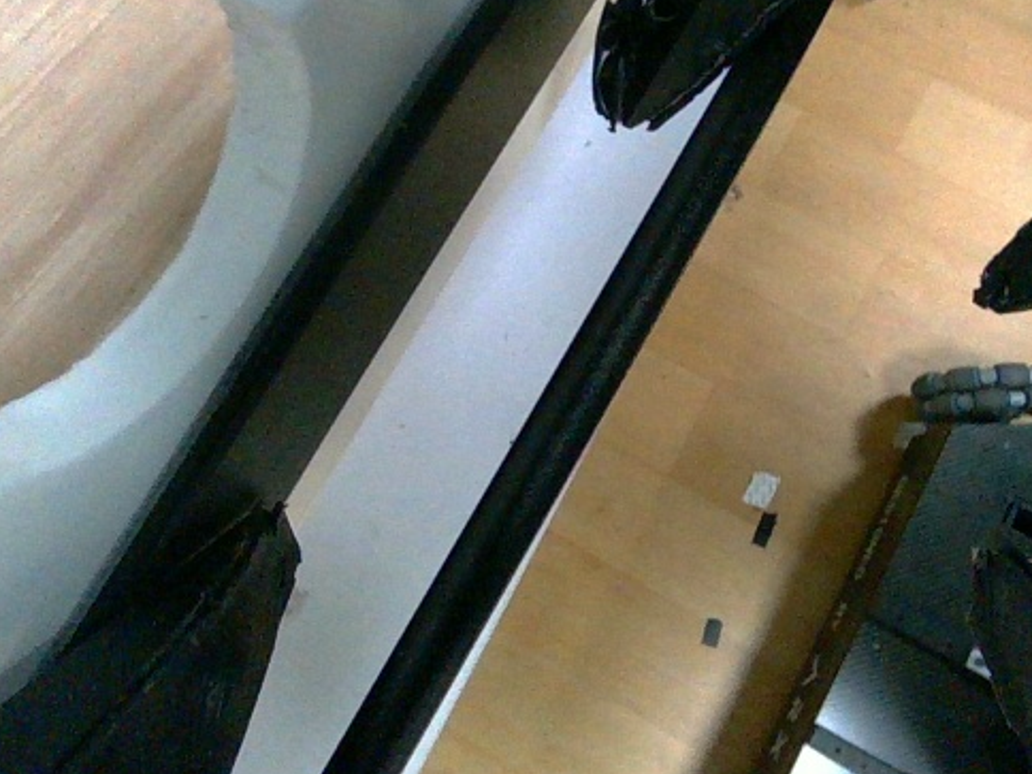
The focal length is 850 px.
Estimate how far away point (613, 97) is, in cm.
10.9
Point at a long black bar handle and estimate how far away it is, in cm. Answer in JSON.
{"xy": [563, 431], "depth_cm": 10.2}
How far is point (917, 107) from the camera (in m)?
0.982
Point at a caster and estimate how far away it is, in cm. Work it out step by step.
Pixel: (990, 391)
Opposite edges: (986, 366), (990, 422)
Apparent span = √((990 − 986)² + (422 − 366)²) = 56 px
True span ≈ 5.5 cm
Distance = focal length × true span / apparent span = 850 × 5.5 / 56 = 83.5 cm
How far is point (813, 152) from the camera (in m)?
0.985
